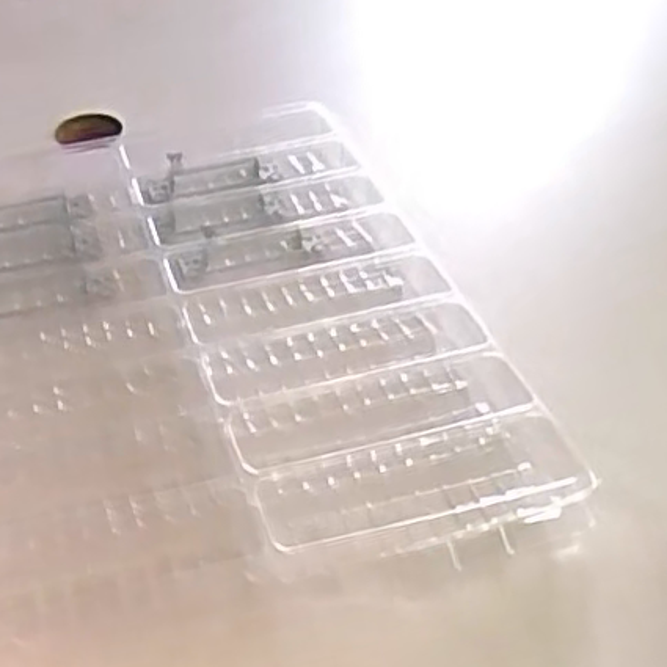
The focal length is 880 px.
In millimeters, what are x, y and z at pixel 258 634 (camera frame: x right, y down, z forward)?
(-35, 145, 410)

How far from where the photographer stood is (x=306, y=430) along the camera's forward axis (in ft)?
1.681

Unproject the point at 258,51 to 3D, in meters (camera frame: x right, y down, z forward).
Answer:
(-0.096, -0.333, 1.131)

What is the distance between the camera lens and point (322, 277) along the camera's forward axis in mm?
593

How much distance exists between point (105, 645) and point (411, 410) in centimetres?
22.2

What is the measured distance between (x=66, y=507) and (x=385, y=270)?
0.270m

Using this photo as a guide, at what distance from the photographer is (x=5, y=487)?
469 millimetres

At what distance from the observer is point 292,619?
41.8 cm

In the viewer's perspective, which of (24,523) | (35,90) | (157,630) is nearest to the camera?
(157,630)

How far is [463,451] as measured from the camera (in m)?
0.499

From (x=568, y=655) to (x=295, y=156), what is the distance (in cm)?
43.6

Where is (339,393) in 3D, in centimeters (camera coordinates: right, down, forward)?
(0.3, 3.6, 52.9)

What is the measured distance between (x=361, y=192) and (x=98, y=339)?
22.9 cm

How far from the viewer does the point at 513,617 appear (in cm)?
42.4

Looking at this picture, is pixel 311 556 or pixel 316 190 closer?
pixel 311 556

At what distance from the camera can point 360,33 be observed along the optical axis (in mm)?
1189

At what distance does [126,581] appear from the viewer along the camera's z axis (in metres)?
0.423

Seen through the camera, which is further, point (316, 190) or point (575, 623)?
point (316, 190)

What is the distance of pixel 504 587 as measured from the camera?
436 millimetres

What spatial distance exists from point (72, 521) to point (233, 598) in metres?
0.104

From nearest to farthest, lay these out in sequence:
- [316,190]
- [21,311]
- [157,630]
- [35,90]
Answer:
[157,630] → [21,311] → [316,190] → [35,90]

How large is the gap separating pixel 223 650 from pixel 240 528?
0.062m

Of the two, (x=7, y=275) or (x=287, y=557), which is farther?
(x=7, y=275)
